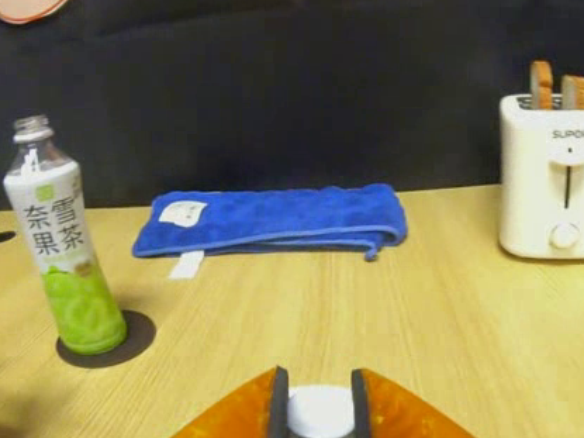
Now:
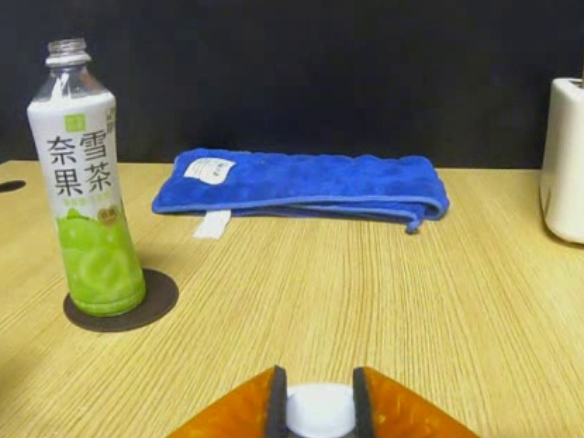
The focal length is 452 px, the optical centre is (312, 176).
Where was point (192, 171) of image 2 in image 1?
[167, 215]
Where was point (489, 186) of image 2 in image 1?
[449, 207]
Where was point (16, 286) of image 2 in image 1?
[16, 329]
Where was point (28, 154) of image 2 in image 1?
[12, 214]
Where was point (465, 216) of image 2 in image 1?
[423, 239]
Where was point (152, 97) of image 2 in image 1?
[125, 144]
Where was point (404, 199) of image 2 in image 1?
[362, 228]
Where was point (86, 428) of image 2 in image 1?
out of view
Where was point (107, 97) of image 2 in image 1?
[71, 167]
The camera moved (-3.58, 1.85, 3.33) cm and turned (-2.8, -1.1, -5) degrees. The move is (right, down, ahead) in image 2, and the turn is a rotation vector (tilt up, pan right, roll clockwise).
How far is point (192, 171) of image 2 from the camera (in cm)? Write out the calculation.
In image 1: (167, 215)
Lens distortion: too large to triangulate
Estimated depth ≈ 56.7 cm
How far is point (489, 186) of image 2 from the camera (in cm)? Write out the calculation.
In image 1: (449, 207)
Lens distortion: too large to triangulate
Estimated depth ≈ 56.8 cm
